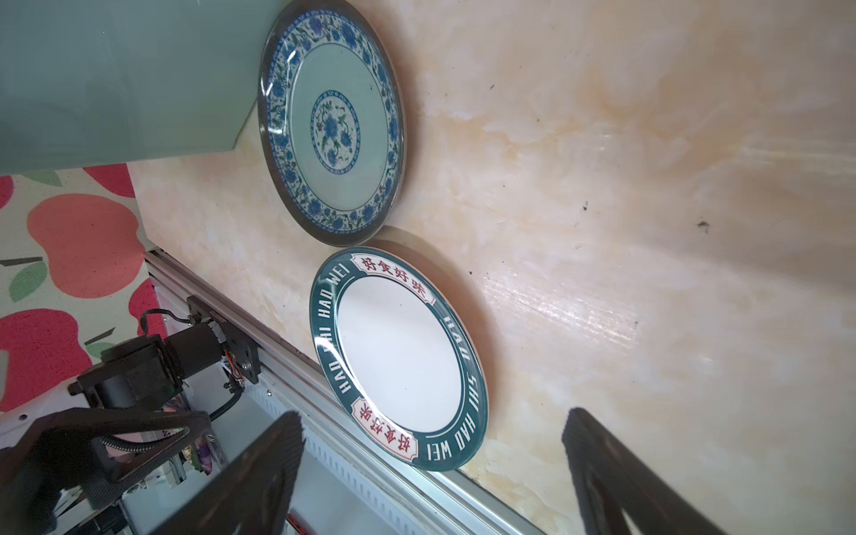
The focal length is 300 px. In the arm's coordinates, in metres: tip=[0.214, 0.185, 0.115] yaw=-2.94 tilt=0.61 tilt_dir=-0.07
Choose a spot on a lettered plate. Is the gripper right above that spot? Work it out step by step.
Lettered plate: pixel (393, 346)
Going straight down, the gripper lands at: (527, 299)
Error right in the image ≈ -0.105 m
Error up in the image ≈ -0.067 m
Image right, in the arm's axes = (cos(yaw), sin(yaw)) = (cos(-2.94), sin(-2.94)) = (-0.980, -0.200)
Image up, in the arm's axes = (-sin(yaw), cos(yaw)) = (0.200, -0.980)
Move = error right · image right + error up · image up = -0.105 · (-0.980, -0.200) + (-0.067) · (0.200, -0.980) = (0.089, 0.087) m
Goal = tip + move = (0.214, 0.185) + (0.089, 0.087) = (0.303, 0.272) m
Distance to move = √(0.089² + 0.087²) = 0.124 m
Lined up (within 0.02 m)? 0.124 ≥ 0.02, so no
